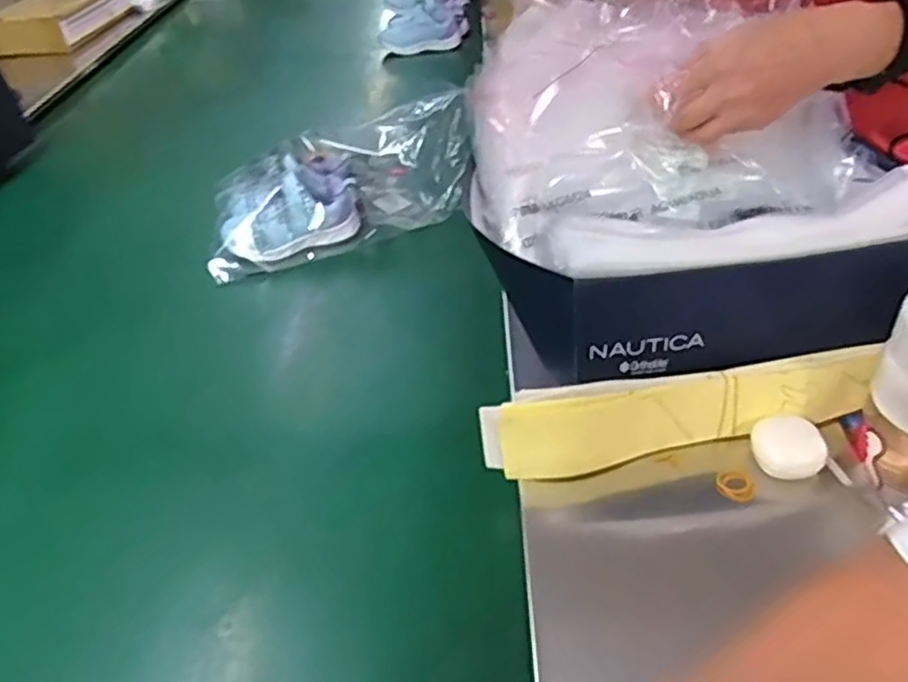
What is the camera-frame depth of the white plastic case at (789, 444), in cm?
50.6
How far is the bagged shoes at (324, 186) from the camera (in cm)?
83.7
